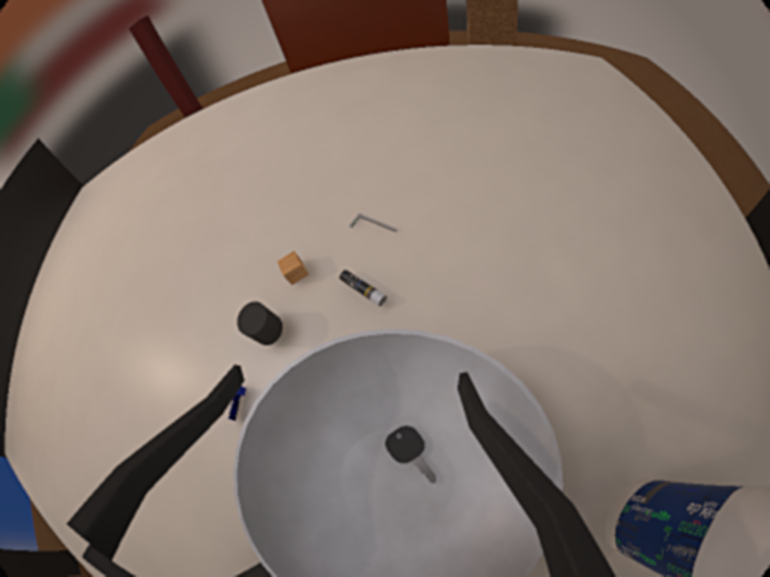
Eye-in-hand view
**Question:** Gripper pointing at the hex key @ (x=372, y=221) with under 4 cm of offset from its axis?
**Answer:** No.

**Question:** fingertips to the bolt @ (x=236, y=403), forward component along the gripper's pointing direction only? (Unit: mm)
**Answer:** 56

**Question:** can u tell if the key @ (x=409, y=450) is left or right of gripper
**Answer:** right

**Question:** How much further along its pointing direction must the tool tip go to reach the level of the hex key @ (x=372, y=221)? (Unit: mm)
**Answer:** 171

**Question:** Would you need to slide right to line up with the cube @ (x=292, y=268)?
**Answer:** No.

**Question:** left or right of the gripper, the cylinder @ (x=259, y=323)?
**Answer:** left

